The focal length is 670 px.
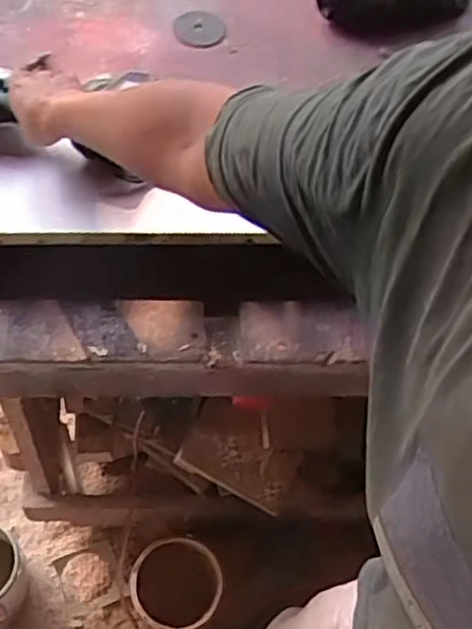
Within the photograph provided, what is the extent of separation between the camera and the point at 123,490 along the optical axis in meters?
1.34

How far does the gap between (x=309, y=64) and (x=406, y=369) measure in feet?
2.79

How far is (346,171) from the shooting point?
36.4 centimetres

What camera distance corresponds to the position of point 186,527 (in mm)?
1379

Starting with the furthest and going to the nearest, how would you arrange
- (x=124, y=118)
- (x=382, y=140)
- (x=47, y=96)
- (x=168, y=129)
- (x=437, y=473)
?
1. (x=47, y=96)
2. (x=124, y=118)
3. (x=168, y=129)
4. (x=382, y=140)
5. (x=437, y=473)

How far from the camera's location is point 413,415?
12.32 inches

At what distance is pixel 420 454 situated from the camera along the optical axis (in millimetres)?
300

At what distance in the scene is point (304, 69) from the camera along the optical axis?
1065mm

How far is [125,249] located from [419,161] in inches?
21.24

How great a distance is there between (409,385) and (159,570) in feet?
4.15

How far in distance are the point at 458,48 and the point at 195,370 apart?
1.731 feet

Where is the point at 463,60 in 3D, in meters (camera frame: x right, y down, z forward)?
(0.098, -0.109, 0.320)

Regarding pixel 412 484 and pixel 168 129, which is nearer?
pixel 412 484

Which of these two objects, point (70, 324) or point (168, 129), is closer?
point (168, 129)

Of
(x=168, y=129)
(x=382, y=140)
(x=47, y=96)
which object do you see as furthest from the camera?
(x=47, y=96)

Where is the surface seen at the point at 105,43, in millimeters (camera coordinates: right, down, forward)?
(-197, -400, 1046)

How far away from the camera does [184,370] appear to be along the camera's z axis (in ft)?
2.60

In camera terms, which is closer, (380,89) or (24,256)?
(380,89)

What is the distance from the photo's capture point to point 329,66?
108.3cm

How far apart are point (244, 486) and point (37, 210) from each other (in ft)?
2.22

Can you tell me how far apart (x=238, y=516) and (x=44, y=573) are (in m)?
0.47

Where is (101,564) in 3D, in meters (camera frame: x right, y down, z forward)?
(-0.304, 0.567, 1.455)

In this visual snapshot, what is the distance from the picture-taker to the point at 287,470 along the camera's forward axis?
4.209 ft
